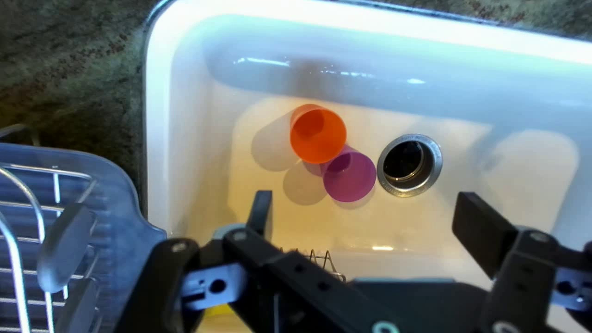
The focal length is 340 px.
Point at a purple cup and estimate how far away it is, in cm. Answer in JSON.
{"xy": [350, 180], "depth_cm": 47.7}
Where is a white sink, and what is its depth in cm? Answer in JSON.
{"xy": [157, 120], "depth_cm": 31.7}
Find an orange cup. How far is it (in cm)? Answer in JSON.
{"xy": [319, 135], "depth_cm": 45.7}
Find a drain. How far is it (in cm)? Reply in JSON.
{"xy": [410, 165], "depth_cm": 55.0}
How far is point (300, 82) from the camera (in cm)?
49.2
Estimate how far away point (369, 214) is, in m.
0.57
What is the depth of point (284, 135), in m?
0.52
